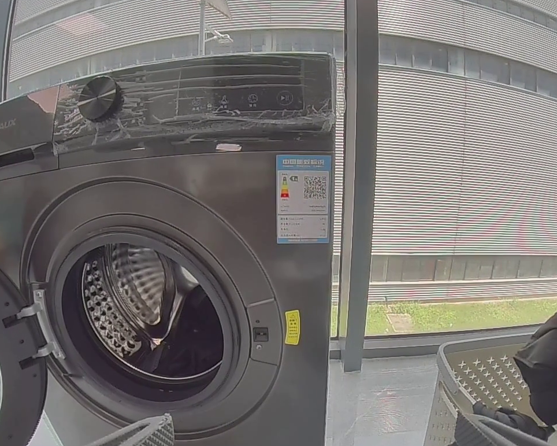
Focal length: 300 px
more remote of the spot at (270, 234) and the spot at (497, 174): The spot at (497, 174).
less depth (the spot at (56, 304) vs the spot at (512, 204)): The spot at (56, 304).
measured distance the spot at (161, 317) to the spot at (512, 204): 129.0 centimeters.
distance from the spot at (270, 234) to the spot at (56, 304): 37.9 centimeters.
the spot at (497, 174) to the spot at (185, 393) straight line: 121.1 centimeters.
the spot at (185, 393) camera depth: 47.1 centimeters.
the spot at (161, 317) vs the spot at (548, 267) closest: The spot at (161, 317).
